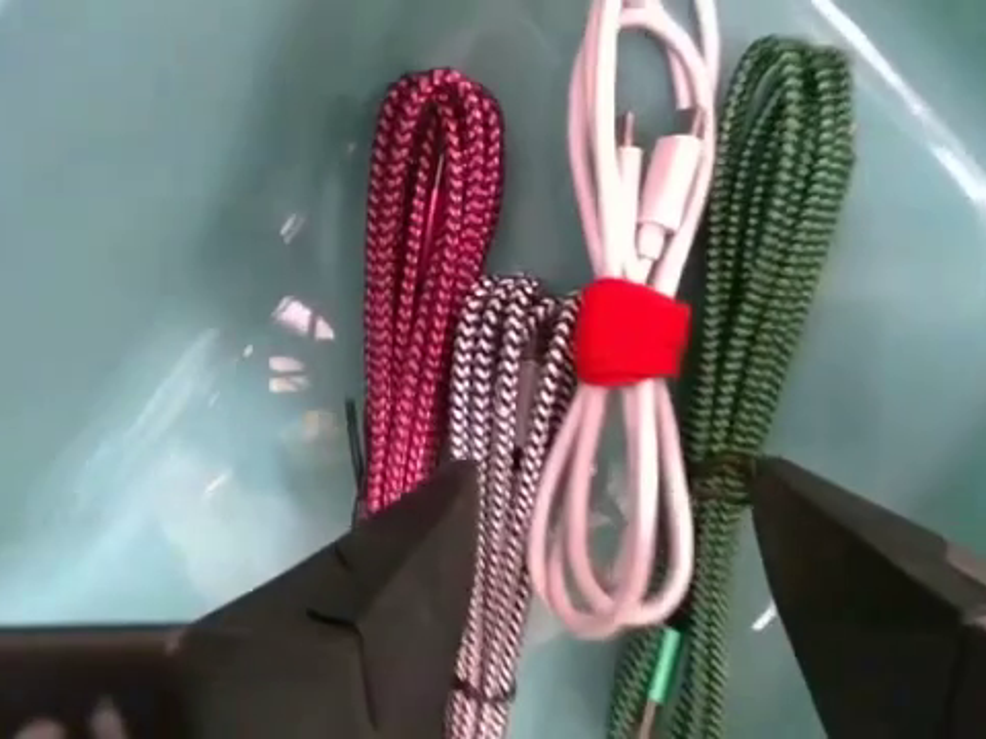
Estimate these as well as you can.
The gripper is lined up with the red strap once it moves 2 mm right and 23 mm up.
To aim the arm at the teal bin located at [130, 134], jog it 90 mm left and 53 mm up.
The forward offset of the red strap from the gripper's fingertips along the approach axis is 13 mm.
